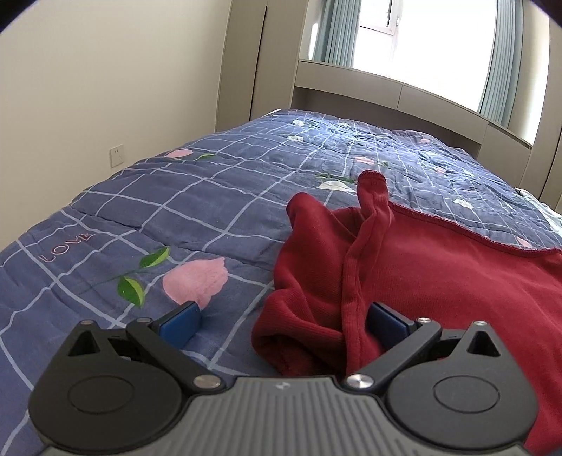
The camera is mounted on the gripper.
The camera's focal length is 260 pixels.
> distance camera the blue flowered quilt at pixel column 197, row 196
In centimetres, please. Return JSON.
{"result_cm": 25.0}
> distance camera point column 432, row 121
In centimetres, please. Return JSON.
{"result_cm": 137.4}
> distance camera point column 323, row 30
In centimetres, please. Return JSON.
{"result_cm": 152.9}
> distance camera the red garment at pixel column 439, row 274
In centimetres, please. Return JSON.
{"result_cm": 17.8}
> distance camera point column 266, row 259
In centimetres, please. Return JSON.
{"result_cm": 19.2}
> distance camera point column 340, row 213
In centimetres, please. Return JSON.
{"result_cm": 20.6}
